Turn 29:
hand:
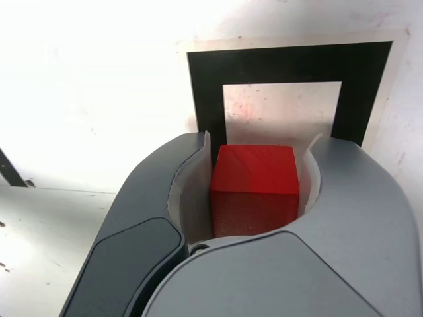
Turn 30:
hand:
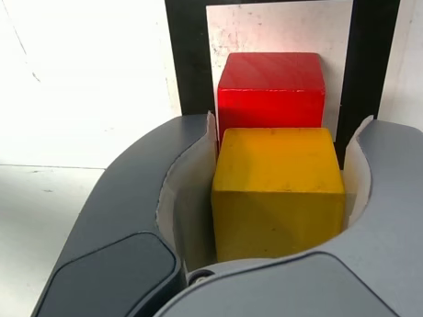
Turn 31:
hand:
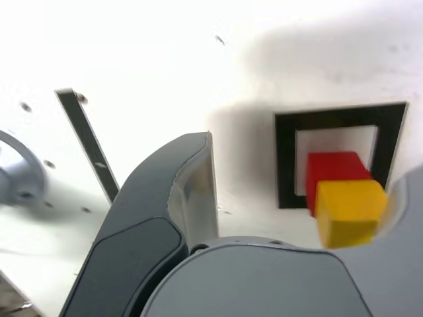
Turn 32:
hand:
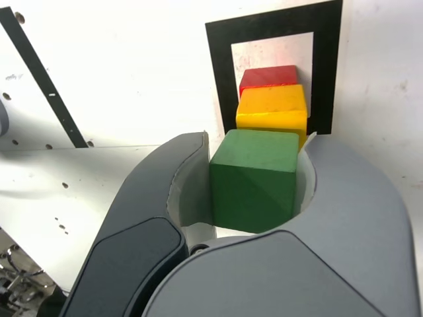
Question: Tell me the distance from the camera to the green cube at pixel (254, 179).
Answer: Approx. 11.0 cm.

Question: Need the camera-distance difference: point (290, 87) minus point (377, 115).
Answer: Approx. -4.1 cm.

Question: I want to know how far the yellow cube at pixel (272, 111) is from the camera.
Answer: Approx. 14.8 cm.

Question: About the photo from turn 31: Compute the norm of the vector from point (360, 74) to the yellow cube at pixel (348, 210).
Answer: Approx. 9.8 cm.

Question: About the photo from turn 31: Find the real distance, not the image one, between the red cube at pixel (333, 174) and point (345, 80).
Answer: Approx. 7.0 cm.

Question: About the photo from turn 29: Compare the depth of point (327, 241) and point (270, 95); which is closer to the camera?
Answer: Point (327, 241).

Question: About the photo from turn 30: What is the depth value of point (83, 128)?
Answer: Approx. 20.5 cm.

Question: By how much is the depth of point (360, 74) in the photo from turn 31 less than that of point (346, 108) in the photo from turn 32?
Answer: 3.1 cm.

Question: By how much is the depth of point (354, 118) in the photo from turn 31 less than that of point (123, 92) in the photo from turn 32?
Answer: 5.1 cm.

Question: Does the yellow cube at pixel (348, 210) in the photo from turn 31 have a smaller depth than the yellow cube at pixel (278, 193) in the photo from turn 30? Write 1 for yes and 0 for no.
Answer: 0

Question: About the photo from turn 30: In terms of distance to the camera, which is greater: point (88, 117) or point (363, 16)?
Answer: Point (88, 117).

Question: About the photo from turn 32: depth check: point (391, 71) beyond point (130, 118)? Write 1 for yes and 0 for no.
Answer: 0

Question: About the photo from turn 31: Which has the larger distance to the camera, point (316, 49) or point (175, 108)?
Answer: Point (175, 108).

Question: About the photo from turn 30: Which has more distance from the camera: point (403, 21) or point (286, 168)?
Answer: Point (403, 21).

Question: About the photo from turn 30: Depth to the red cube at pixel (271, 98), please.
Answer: Approx. 13.3 cm.

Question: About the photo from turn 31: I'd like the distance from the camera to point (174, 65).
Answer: Approx. 20.2 cm.

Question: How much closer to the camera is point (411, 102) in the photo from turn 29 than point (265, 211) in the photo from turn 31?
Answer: 14.0 cm.

